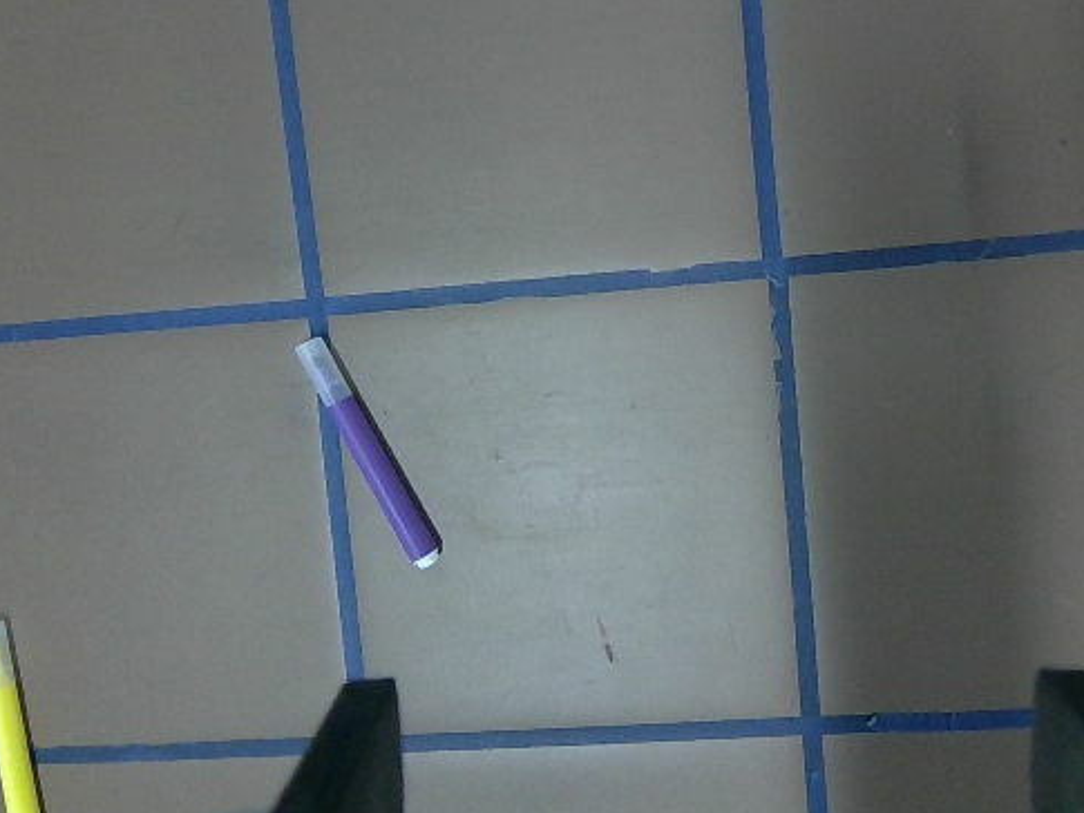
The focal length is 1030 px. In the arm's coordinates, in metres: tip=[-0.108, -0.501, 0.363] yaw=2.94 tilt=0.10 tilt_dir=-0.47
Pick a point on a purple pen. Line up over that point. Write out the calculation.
Purple pen: pixel (383, 474)
Where the gripper would land: (724, 378)
Offset right in the picture ~ -0.178 m
Offset up in the picture ~ -0.050 m
Picture right, in the arm's axes = (cos(yaw), sin(yaw)) = (cos(2.94), sin(2.94)) = (-0.980, 0.200)
Picture up, in the arm's axes = (-sin(yaw), cos(yaw)) = (-0.200, -0.980)
Move = offset right * picture right + offset up * picture up = -0.178 * (-0.980, 0.200) + (-0.050) * (-0.200, -0.980) = (0.184, 0.013) m
Target = tip + move = (-0.108, -0.501) + (0.184, 0.013) = (0.076, -0.488) m
Distance to move = sqrt(0.184**2 + 0.013**2) = 0.184 m
Lined up before the move (within 0.02 m)? 0.184 >= 0.02, so no
